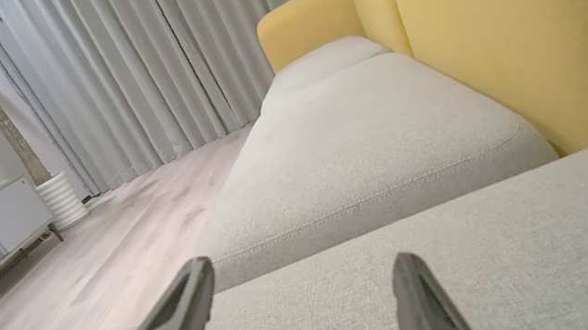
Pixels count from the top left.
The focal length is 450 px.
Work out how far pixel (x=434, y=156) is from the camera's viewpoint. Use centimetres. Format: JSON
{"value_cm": 62.5}

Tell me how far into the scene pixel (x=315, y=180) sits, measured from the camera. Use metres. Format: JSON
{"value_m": 0.703}

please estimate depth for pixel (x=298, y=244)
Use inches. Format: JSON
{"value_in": 25.0}

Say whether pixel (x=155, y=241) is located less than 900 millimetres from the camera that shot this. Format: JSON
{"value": false}

